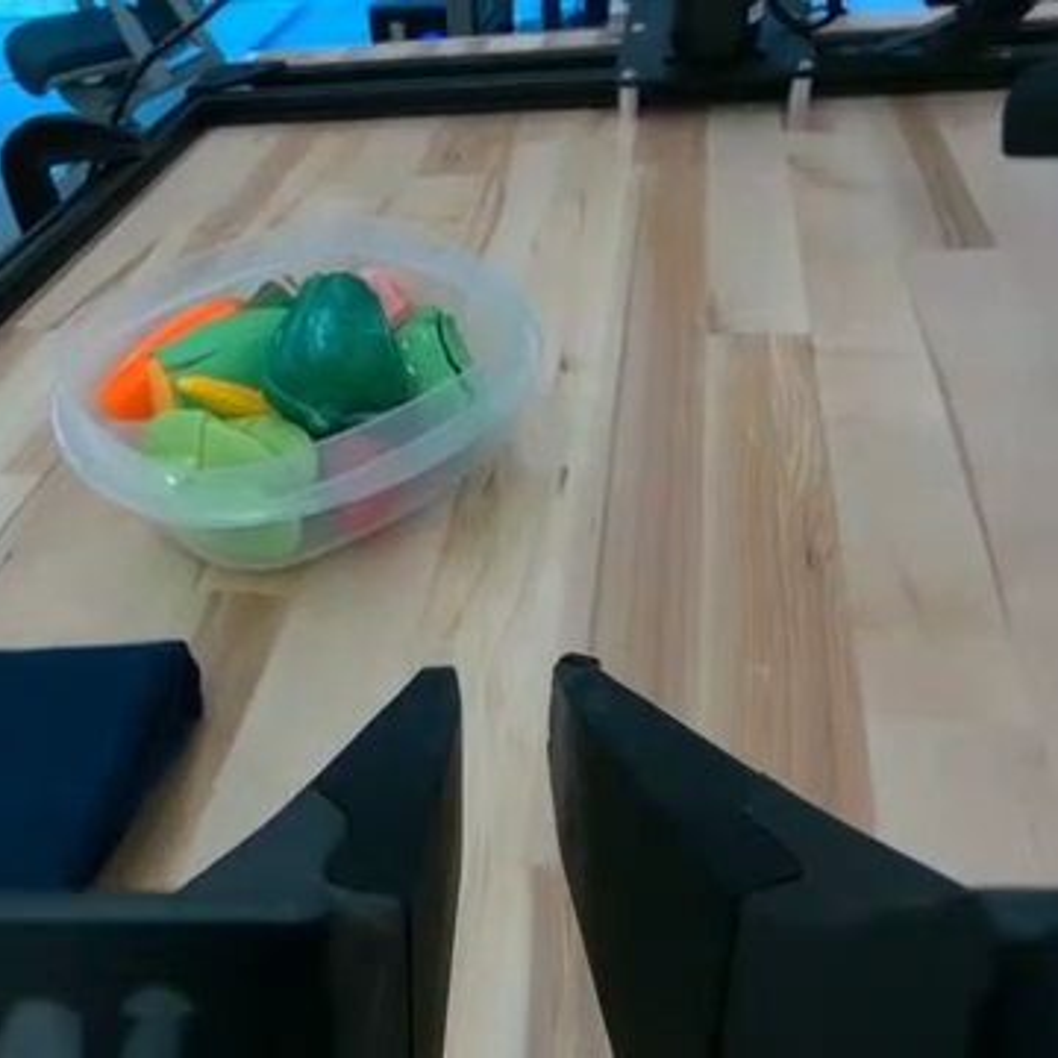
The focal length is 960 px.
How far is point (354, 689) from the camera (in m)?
0.291
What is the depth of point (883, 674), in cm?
27.1
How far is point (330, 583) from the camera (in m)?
0.327
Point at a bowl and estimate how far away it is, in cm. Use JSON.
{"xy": [260, 515], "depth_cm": 29.9}
